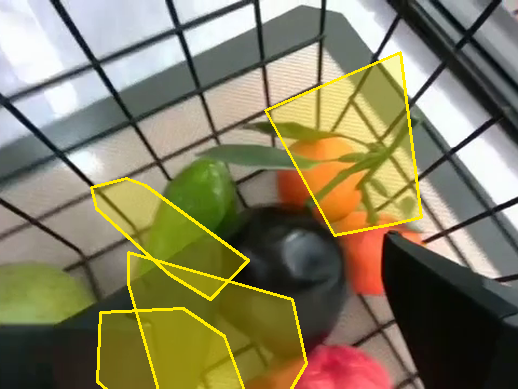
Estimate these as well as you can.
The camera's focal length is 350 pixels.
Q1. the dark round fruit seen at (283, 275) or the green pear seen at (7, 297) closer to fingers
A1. The dark round fruit

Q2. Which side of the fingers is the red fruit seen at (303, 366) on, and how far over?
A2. Left 0.001 m

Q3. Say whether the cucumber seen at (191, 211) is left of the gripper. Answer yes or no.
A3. Yes

